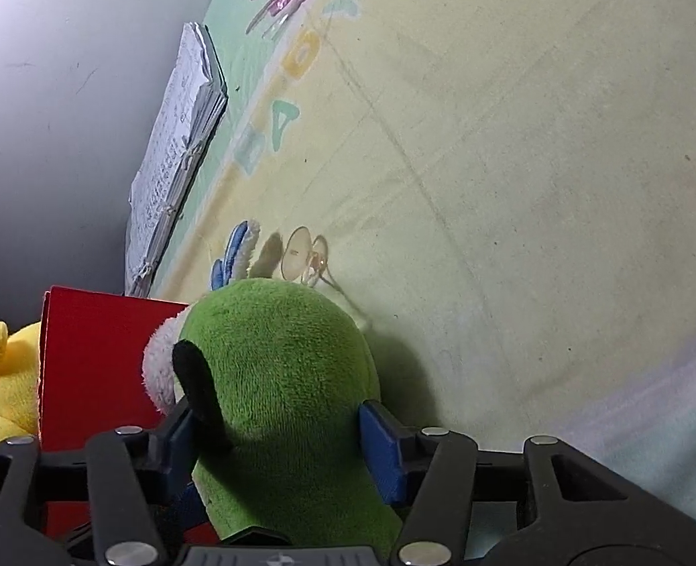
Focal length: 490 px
Point 195,163 or the green plush doll at 287,388, which one's closer? -> The green plush doll at 287,388
For this photo, is point 537,173 or point 92,475 closer to the camera? -> Point 92,475
Taking 5.4cm as the threshold, is point 316,484 beyond it from the camera? Yes or no? -> Yes
Find the depth of point 50,33. -> 48.4cm
